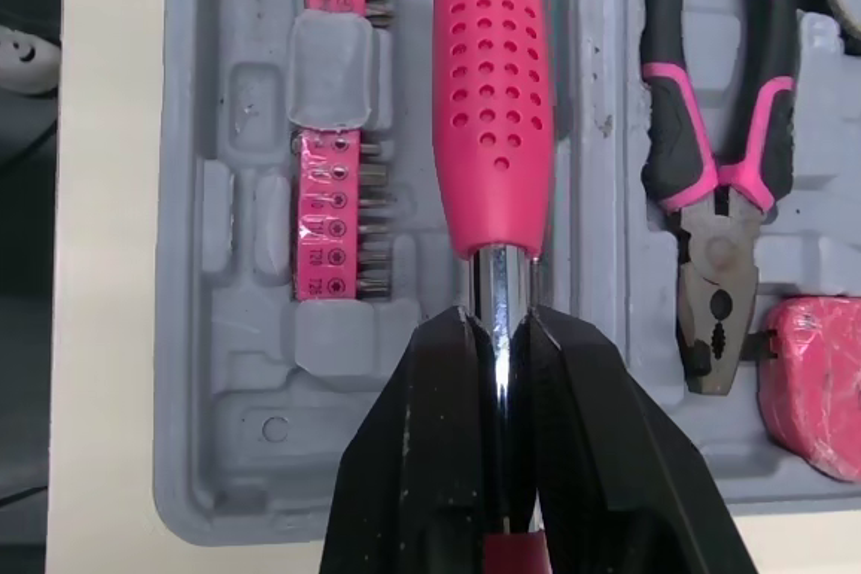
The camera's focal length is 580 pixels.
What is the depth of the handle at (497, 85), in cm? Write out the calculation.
Actual size ≈ 2.0 cm
Edges: (434, 85), (548, 85)
Size in pixels = 548 − 434 = 114 px
Distance = focal length × actual size ÷ size in pixels = 580 × 2.0 ÷ 114 = 10.2 cm
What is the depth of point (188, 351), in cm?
14.5
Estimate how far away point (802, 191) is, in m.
0.192
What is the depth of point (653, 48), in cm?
17.5
